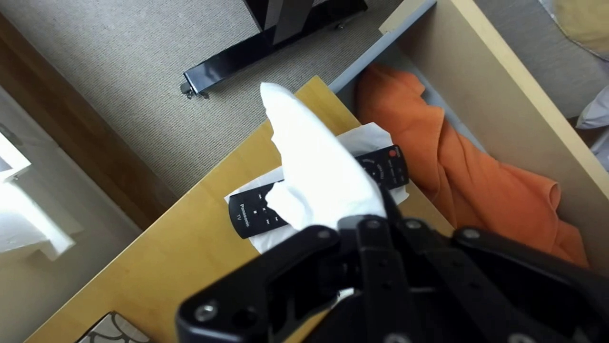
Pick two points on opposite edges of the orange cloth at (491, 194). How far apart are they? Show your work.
True size ≈ 54.9 cm
Endpoints: (356, 92), (587, 266)
Size in the image = √((587 - 356)² + (266 - 92)²) = 289 px
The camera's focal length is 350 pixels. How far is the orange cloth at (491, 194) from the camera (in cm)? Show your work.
Depth = focal length × true size / size in the image = 350 × 54.9 / 289 = 66.5 cm
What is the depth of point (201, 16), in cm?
114.4
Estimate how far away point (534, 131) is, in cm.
57.7
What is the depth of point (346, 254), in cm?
12.1
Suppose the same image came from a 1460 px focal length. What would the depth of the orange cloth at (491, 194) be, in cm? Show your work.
Depth = focal length × true size / size in the image = 1460 × 54.9 / 289 = 277.3 cm
